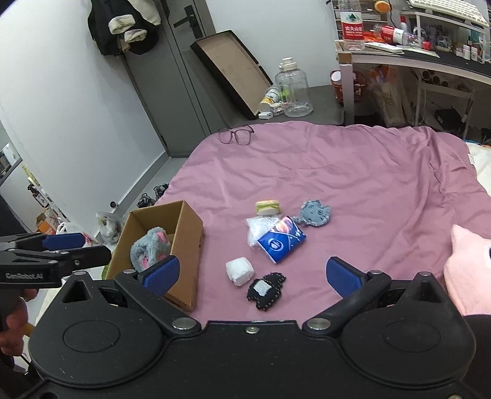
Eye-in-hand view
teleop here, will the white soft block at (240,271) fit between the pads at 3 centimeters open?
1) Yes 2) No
2
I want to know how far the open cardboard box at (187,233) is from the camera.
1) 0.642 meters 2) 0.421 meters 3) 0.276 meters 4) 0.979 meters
2
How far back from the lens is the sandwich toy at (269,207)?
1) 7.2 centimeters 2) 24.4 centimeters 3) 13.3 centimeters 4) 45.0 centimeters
4
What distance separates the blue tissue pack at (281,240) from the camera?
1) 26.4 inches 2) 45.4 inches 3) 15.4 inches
3
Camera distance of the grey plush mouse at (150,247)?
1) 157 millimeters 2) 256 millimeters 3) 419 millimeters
3
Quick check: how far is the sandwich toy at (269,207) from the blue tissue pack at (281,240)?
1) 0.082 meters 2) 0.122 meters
1
